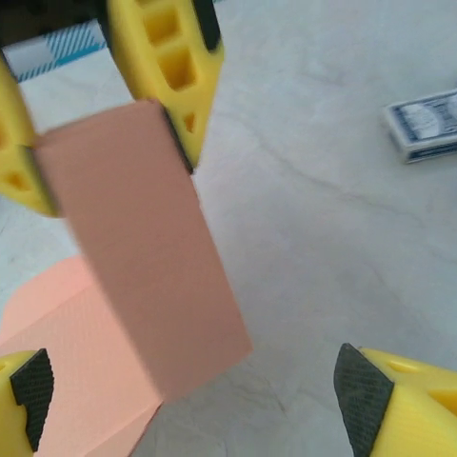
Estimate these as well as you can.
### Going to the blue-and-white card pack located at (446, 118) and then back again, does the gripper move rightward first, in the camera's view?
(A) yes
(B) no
A

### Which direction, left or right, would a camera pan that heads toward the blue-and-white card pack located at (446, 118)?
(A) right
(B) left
A

